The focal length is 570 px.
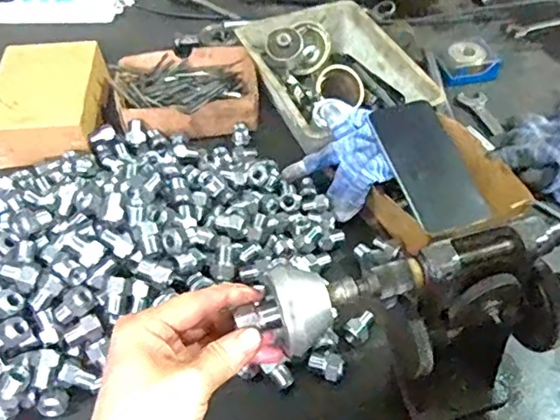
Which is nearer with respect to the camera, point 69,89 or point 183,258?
point 183,258

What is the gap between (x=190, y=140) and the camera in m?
0.706

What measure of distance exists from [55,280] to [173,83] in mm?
352

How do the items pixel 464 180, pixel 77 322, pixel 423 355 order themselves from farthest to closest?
1. pixel 464 180
2. pixel 77 322
3. pixel 423 355

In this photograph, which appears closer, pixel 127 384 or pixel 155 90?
pixel 127 384

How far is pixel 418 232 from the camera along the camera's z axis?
540 mm

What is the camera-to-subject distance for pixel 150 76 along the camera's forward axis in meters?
0.737

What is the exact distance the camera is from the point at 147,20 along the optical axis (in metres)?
0.916

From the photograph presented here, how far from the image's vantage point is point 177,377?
287 mm

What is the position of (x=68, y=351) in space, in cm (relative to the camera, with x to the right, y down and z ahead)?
(-17.2, 11.5, 46.1)

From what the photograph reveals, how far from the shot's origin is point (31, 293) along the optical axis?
46.2 centimetres

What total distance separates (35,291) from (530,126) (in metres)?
0.553

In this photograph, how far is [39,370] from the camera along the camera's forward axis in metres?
0.443

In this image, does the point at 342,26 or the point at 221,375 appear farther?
the point at 342,26

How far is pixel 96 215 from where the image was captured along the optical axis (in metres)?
0.499

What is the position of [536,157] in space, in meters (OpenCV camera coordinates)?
(0.284, -0.058, 0.634)

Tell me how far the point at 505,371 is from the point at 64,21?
0.800m

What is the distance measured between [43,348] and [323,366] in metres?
0.229

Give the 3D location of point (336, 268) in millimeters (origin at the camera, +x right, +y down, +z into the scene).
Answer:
(57, 59, 570)

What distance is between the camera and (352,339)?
494 mm

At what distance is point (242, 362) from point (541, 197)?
45.0 centimetres

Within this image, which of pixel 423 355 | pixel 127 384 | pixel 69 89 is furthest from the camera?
pixel 69 89

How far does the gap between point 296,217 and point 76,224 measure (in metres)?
0.218
